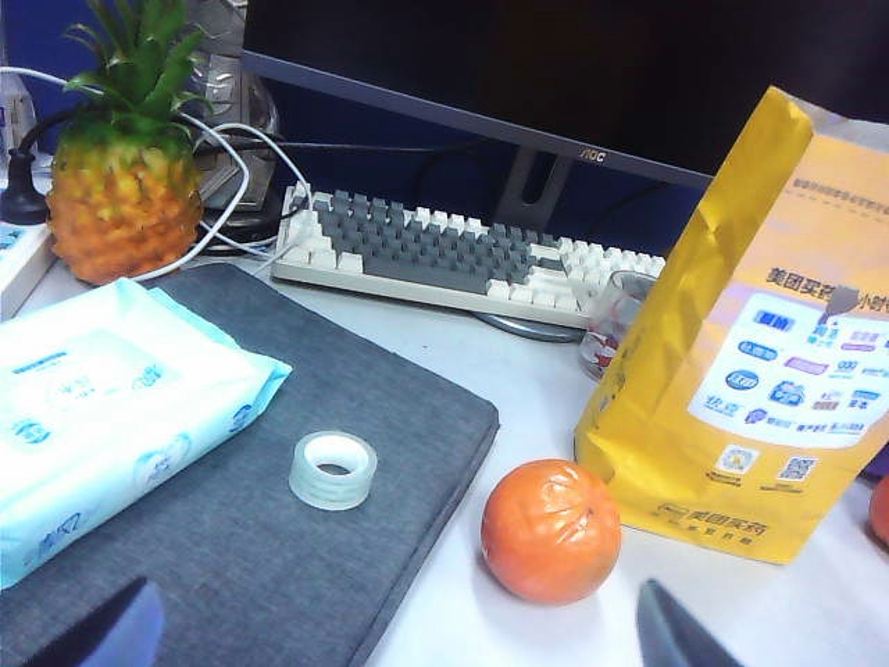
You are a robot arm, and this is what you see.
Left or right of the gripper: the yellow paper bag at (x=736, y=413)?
From what I can see, right.
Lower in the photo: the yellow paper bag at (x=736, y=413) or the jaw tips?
The jaw tips are lower in the photo.
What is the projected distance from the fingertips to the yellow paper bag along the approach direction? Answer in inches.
Roughly 9.1in ahead of the tips.
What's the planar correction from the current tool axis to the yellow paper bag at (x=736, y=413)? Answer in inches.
Move 6.6in to the right and 5.3in down.
